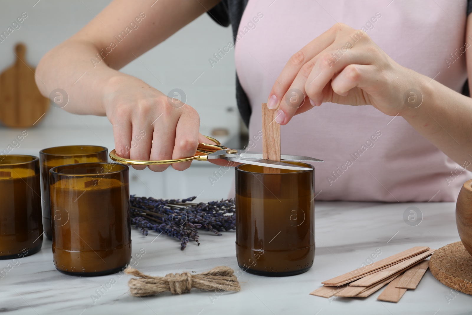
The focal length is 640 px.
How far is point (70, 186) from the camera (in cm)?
61.2
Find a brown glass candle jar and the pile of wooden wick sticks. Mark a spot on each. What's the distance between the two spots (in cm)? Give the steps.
Brown glass candle jar: pixel (90, 218), depth ≈ 61.5 cm
Pile of wooden wick sticks: pixel (380, 276), depth ≈ 60.1 cm
Difference across the image ≈ 27.9 cm
Depth difference = 61.5 - 60.1 = 1.4 cm
Straight-line distance = sqrt(difference across the image^2 + depth difference^2) = sqrt(27.9^2 + 1.4^2) = 27.9 cm
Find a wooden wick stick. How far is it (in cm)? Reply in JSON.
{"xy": [270, 138], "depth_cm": 63.8}
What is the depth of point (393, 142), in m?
0.93
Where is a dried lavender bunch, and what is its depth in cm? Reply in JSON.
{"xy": [181, 217], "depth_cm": 74.1}
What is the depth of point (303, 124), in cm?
95.6
